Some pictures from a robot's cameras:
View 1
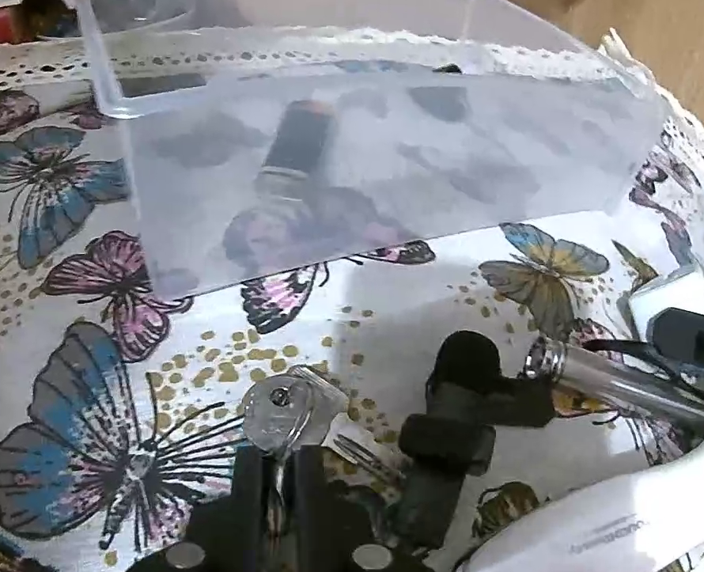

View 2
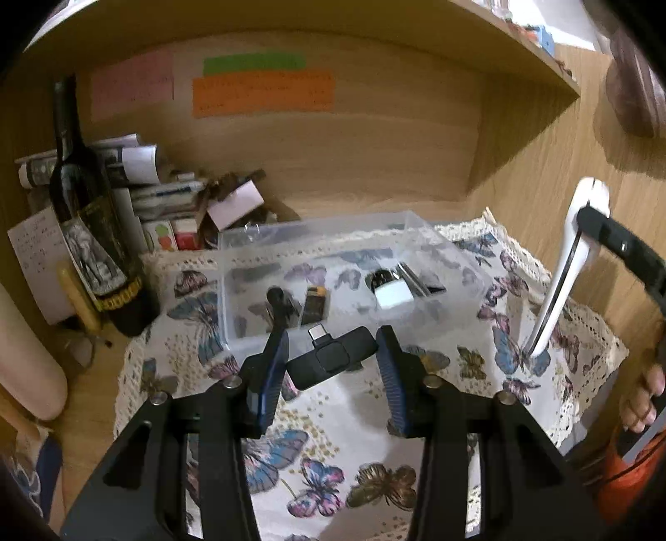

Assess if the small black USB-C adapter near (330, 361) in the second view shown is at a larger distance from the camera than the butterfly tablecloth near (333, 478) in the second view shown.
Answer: nope
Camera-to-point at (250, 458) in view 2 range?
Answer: The depth is 0.150 meters.
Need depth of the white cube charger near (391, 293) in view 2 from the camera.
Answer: Roughly 0.269 meters from the viewpoint.
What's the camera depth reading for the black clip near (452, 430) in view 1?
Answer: 0.117 meters, roughly.
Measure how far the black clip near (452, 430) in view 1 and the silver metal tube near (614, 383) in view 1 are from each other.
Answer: Looks like 0.079 meters.
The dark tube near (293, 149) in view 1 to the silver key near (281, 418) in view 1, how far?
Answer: Roughly 0.073 meters in a straight line.
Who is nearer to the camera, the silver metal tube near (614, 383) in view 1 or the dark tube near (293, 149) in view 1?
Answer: the dark tube
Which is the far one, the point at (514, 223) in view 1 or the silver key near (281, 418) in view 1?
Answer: The point at (514, 223) in view 1, I'd say.
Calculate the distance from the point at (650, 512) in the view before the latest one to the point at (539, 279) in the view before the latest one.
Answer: roughly 0.109 meters
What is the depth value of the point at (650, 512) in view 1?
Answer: 0.107 meters.
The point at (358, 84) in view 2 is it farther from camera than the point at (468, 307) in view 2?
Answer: yep
